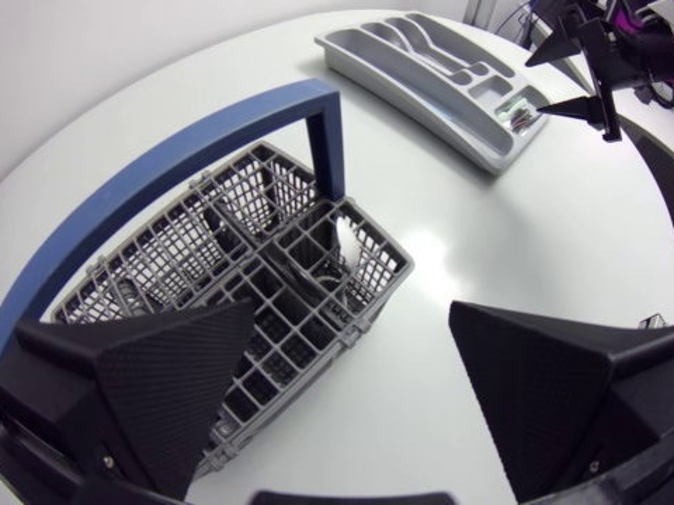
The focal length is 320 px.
**Depth ordering question: point (389, 443) in front of point (469, 250) relative to the camera? Yes or no?**
yes

**i need the depth for point (469, 162)**
about 389 mm

**For this image, determine the depth of point (367, 219).**
about 197 mm

**Check the photo: how much farther is point (558, 140) than point (384, 407)?**
about 179 mm

**How far apart, point to point, are point (384, 407) and point (357, 470)?**
about 64 mm

**Depth reading at point (357, 470)?**
about 228 mm

